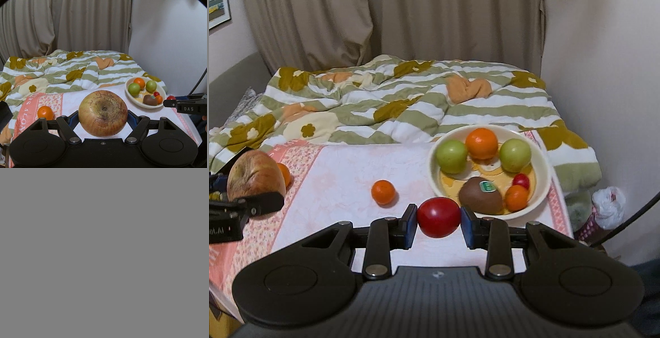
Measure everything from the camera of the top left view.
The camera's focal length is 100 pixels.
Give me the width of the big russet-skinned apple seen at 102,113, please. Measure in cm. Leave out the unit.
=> 6.7
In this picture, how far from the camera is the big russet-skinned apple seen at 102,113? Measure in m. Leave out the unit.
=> 0.116
